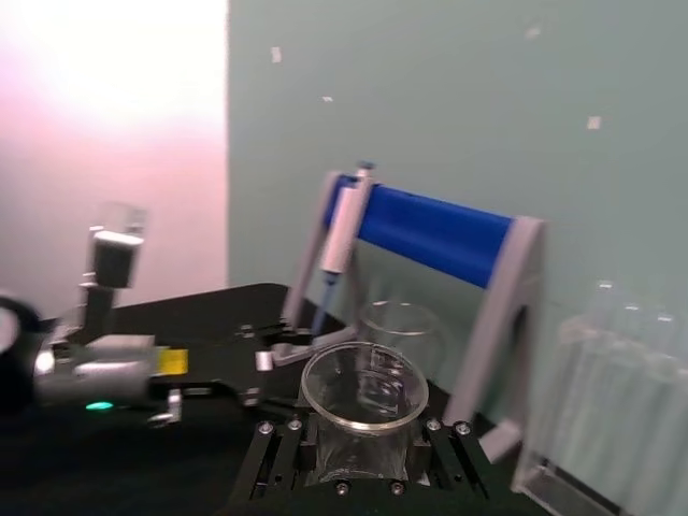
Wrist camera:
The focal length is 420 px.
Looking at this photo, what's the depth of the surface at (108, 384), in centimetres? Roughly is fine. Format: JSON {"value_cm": 32}
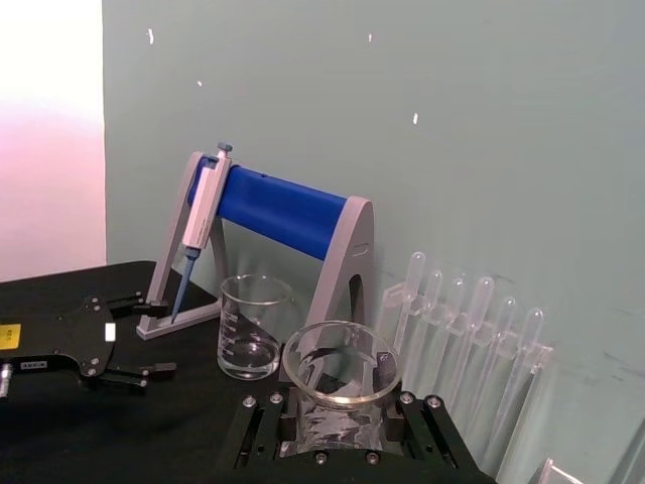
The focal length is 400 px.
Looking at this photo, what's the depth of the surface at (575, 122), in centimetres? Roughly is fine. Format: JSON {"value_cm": 34}
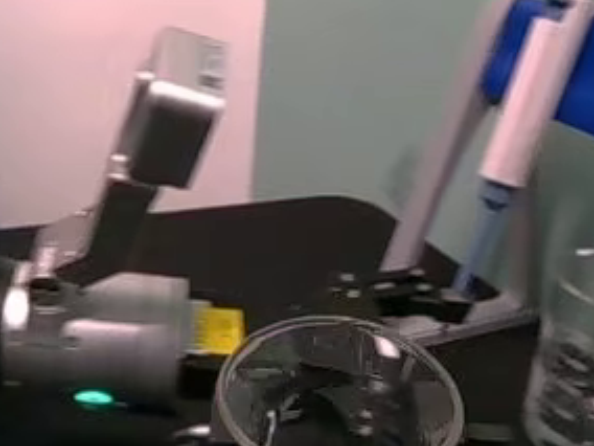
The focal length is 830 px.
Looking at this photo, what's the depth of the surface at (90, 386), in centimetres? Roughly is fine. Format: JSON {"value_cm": 36}
